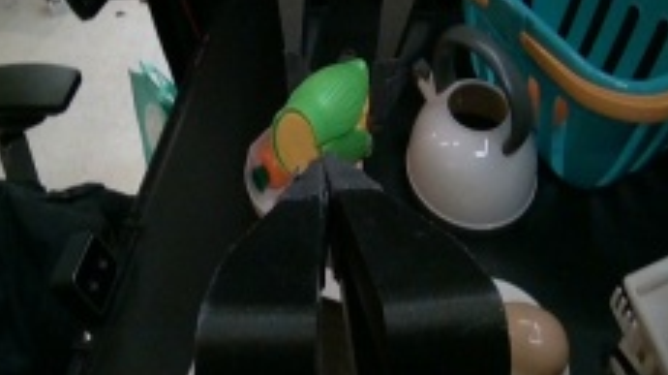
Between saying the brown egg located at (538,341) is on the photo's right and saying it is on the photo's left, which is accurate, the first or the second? the first
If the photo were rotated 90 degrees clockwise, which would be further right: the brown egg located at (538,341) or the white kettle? the white kettle
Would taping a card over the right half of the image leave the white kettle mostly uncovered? no
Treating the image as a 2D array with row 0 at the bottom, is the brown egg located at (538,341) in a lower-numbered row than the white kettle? yes
